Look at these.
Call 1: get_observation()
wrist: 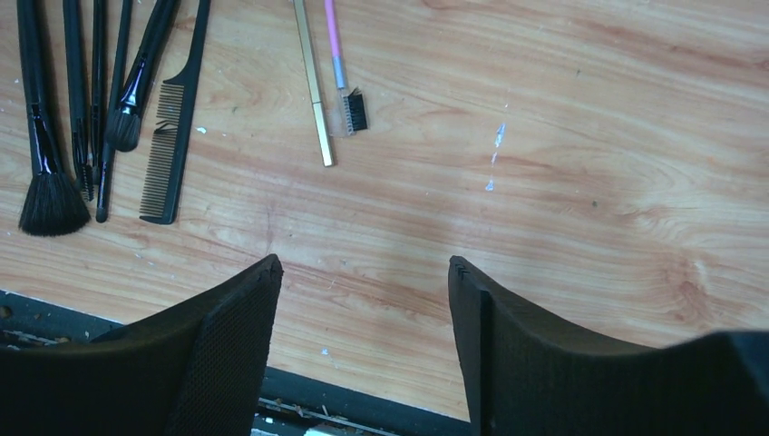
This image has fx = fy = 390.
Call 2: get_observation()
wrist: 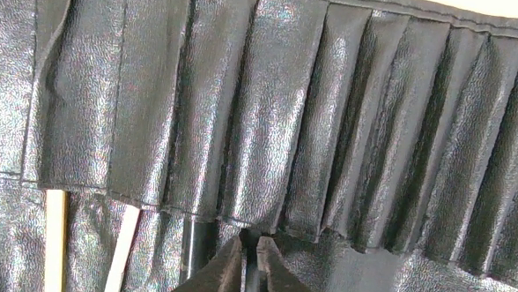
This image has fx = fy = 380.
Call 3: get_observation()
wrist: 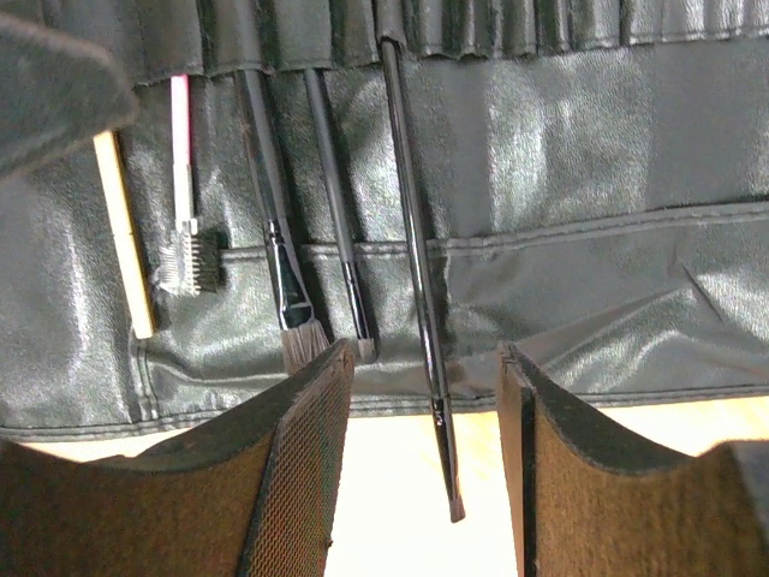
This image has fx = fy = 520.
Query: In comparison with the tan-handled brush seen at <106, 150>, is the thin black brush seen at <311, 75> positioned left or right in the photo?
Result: right
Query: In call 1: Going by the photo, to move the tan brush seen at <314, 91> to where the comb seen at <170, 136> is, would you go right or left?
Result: left
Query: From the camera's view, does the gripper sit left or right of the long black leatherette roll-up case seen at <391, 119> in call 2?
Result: left
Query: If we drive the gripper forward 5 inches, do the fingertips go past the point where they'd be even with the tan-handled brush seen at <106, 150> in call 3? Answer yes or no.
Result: yes
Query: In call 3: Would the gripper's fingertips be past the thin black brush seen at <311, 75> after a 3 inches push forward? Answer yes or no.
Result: no
